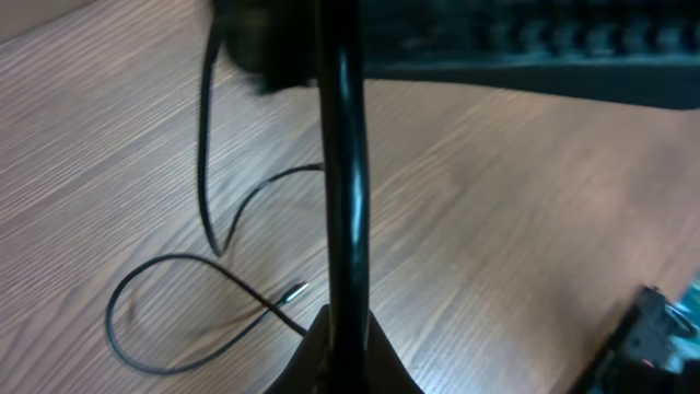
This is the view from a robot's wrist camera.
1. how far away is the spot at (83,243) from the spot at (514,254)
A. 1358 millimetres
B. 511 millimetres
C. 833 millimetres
B
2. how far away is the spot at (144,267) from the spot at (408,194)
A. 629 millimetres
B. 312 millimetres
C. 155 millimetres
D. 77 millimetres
B
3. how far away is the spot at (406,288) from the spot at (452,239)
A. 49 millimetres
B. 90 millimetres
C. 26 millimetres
B
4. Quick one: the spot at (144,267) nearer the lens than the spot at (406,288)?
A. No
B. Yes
B
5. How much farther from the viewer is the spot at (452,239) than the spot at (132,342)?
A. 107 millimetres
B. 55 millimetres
A
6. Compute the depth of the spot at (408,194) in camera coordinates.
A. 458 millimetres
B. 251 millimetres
A
